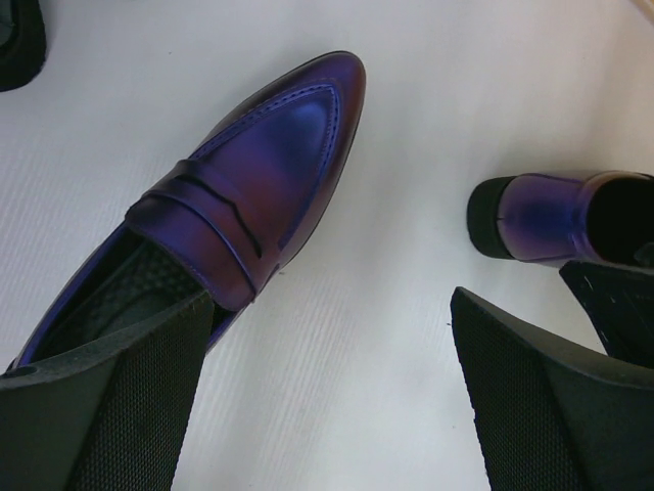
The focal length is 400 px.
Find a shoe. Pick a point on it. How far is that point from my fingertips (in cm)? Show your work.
Where the fingertips would meet: at (328, 297), depth ≈ 14.9 cm
Shoe: at (237, 209), depth ≈ 22.3 cm
Ahead = object depth - fingertip depth = 22.3 - 14.9 = 7.4 cm
Right of the fingertips ≈ -5.1 cm
Down from the fingertips ≈ -4.0 cm
Total distance = √(ahead² + right² + down²) = √(7.4² + (-5.1)² + (-4.0)²) = 9.8 cm
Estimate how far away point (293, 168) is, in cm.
25.5
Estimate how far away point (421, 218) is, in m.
0.343
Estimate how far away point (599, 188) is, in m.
0.276
